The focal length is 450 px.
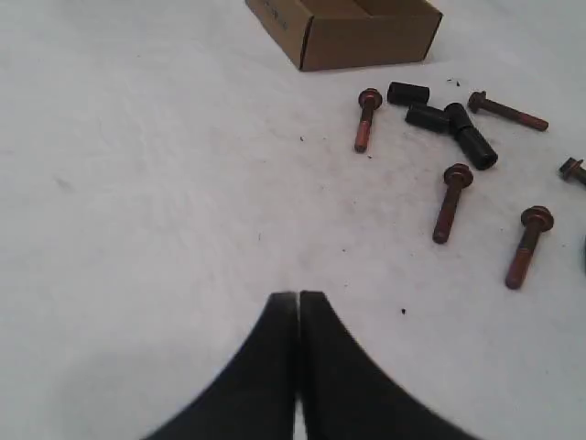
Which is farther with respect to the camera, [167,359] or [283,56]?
[283,56]

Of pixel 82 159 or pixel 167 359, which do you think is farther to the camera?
pixel 82 159

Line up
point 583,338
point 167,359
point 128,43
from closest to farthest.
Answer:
point 167,359 < point 583,338 < point 128,43

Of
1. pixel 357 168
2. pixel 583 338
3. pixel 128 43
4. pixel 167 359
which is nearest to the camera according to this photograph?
pixel 167 359

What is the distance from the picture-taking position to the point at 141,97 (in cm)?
31.8

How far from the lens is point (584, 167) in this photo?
335mm

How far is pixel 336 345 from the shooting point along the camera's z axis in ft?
0.29

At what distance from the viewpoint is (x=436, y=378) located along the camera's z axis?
0.22m

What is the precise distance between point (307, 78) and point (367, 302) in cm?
19.6

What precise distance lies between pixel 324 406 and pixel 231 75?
311 mm

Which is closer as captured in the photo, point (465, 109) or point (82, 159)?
point (82, 159)

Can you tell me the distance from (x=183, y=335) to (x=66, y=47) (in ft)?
0.83

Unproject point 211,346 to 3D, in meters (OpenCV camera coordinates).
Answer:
(-0.035, 0.067, 0.211)

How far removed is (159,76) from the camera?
336 mm

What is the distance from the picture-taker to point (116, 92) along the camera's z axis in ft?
1.04

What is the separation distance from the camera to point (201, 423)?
6.4cm

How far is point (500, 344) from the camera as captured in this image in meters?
0.23

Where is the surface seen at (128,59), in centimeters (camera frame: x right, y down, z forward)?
(-12.1, -11.0, 34.4)

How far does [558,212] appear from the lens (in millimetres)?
301

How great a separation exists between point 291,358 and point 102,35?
0.35 m

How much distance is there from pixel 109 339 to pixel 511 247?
0.23m

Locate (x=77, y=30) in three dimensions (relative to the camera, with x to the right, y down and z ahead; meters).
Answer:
(-0.167, -0.138, 0.360)

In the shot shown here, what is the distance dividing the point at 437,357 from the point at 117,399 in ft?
0.49
